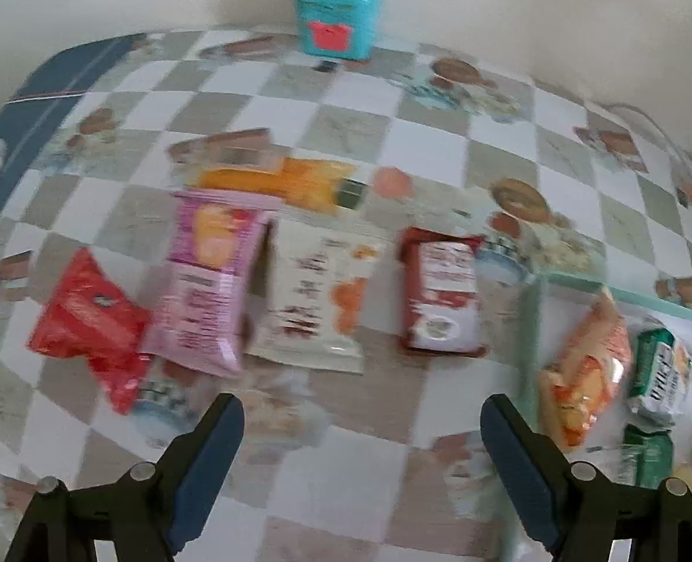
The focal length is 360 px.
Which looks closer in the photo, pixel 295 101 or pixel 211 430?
pixel 211 430

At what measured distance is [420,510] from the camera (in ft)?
0.555

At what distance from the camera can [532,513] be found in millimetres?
65

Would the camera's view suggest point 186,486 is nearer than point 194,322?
Yes

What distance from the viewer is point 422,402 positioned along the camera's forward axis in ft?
0.640

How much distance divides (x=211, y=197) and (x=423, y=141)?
0.576ft

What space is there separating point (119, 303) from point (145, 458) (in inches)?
3.75

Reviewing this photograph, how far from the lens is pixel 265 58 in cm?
32.9

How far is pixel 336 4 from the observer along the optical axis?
25.7cm

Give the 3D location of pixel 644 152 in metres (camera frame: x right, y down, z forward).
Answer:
(0.344, -0.158, 0.292)

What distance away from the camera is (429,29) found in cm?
32.6

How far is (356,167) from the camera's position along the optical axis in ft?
0.860

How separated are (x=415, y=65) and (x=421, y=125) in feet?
0.339

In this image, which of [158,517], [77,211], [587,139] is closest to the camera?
[158,517]

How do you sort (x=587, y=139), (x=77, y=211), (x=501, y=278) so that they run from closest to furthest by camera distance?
(x=501, y=278)
(x=77, y=211)
(x=587, y=139)

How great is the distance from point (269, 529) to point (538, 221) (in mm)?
280

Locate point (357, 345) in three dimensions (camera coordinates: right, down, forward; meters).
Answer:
(0.007, 0.037, 0.206)

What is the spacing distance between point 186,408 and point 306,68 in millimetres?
323

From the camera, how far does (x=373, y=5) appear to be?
26.8 cm

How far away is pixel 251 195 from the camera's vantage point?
201mm

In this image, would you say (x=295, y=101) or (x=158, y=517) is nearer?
(x=158, y=517)

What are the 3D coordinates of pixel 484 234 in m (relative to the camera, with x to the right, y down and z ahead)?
(0.098, -0.034, 0.241)

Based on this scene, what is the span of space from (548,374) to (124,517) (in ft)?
0.620
